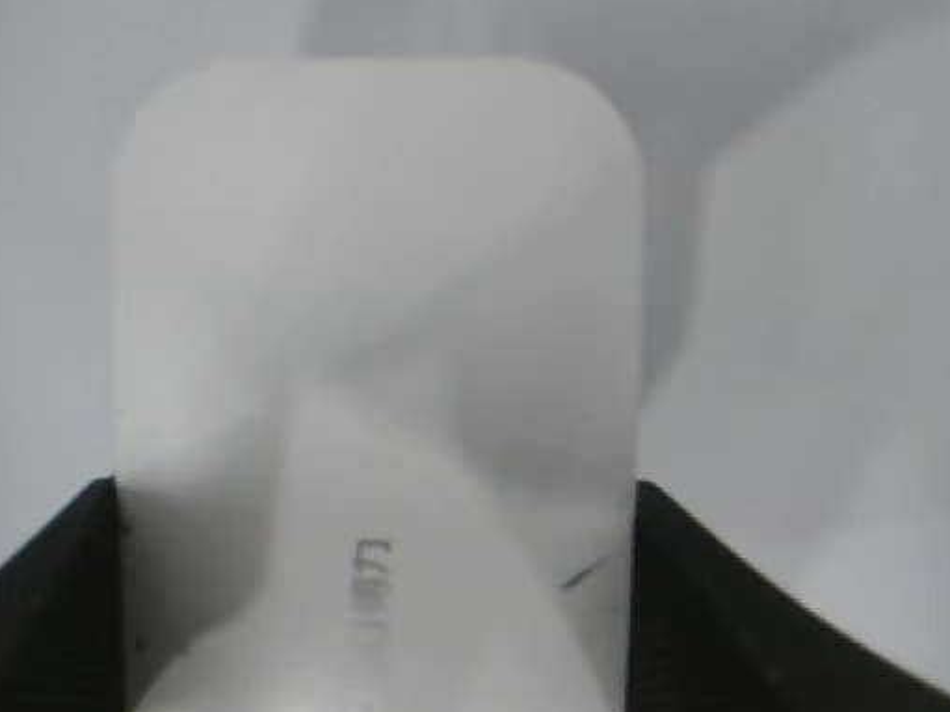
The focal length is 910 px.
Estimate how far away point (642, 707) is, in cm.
10.2
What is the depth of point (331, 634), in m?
0.109
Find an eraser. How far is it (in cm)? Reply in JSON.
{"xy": [376, 305], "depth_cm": 10.3}
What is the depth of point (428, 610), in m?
0.108
